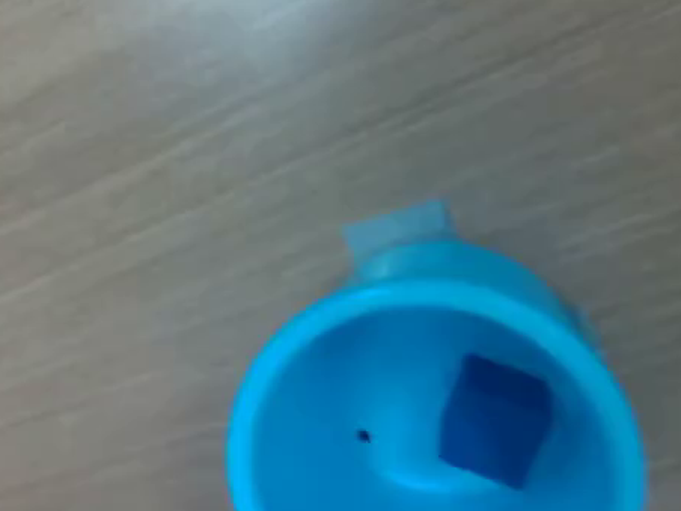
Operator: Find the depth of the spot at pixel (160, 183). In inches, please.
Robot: 11.6 inches from the camera.
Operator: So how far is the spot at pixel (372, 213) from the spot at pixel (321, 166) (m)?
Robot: Estimated: 0.022 metres.
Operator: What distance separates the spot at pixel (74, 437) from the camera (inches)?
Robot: Around 12.9 inches.
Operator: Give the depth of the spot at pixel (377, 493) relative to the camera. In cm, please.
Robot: It's roughly 29.3 centimetres from the lens.
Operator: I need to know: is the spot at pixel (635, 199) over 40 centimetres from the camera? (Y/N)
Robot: N
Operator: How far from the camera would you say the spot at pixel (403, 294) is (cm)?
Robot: Depth: 21.3 centimetres.
